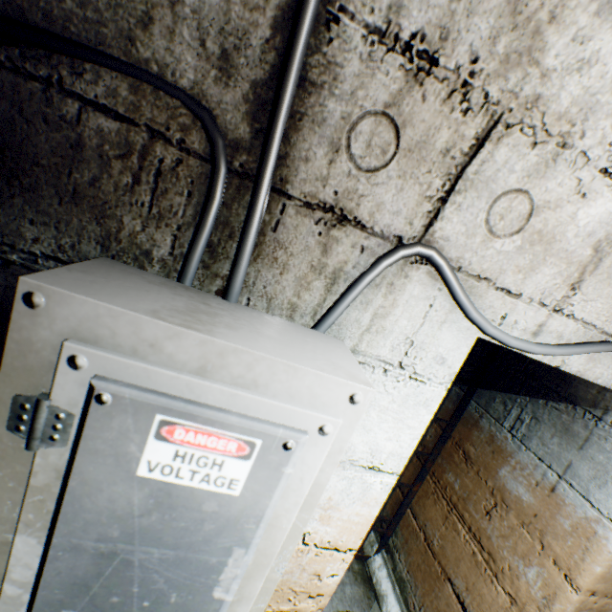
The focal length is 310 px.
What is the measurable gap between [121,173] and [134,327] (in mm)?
390

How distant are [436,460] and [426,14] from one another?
8.23ft

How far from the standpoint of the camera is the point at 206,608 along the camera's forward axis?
2.04 feet

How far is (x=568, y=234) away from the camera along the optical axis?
0.78 metres

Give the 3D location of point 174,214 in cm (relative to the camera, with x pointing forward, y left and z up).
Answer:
(70, 30, 21)

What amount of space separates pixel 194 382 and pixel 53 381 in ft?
0.68

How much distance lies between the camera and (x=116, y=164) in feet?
2.14

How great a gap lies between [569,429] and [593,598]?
2.26 feet

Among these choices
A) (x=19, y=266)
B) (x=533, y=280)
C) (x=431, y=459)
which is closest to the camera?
(x=19, y=266)

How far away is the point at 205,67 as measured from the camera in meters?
0.59

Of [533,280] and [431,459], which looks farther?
[431,459]

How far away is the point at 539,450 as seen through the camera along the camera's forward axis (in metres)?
1.64

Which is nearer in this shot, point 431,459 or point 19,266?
point 19,266

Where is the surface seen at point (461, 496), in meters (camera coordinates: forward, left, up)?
(1.98, -1.01, -1.23)

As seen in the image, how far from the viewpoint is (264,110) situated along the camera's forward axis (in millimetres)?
627

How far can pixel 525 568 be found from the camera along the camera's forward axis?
4.99ft

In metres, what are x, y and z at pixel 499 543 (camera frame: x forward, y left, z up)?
(1.67, -1.06, -1.30)

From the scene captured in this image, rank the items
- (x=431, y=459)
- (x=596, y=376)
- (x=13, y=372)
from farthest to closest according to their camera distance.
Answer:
1. (x=431, y=459)
2. (x=596, y=376)
3. (x=13, y=372)

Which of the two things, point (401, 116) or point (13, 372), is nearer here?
point (13, 372)

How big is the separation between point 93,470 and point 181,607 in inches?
14.3

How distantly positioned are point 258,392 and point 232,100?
0.57 m

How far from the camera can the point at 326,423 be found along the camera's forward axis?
0.55m

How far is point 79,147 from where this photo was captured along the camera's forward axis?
2.08 feet
